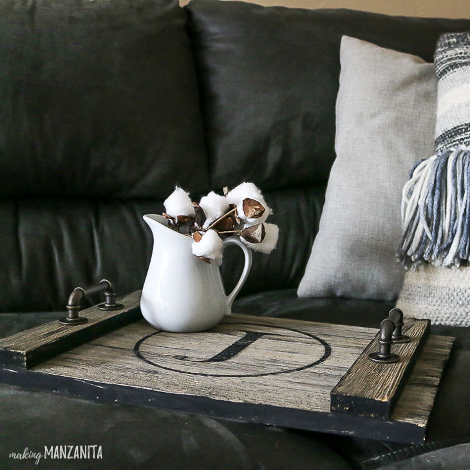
[request] Along the viewing direction, how far away is the white ceramic pitcher at pixel (184, 282)?
1: 0.7 metres
2: 1.2 metres
[reply] 2
[request] If I'm looking through this camera, how far away is the weathered wood plank at pixel (378, 377)?
1: 0.5 metres
2: 1.0 metres
[reply] 2
[request] how far is it the white ceramic pitcher at pixel (184, 282) to the gray throw pillow at pixel (371, 171)
1: 0.5 metres
2: 1.7 metres
3: 0.9 metres
4: 0.3 metres
[reply] 1
[request] Please tell me the depth of the spot at (101, 107) as seen from the camera.
1: 3.2 metres
2: 0.7 metres
3: 1.5 metres
4: 0.3 metres
[reply] 3
